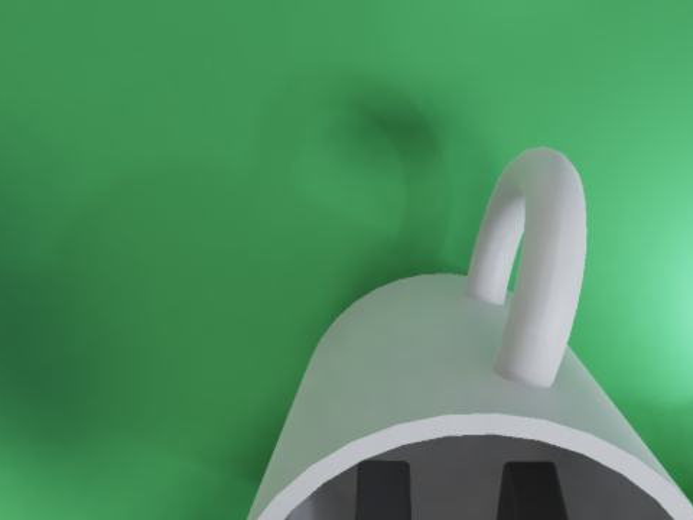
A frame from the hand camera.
farthest of the mug located at [452, 382] and the point at [443, 305]: the point at [443, 305]
the point at [653, 260] z distance from camera: 0.19 meters
the point at [33, 501] z distance from camera: 0.22 meters
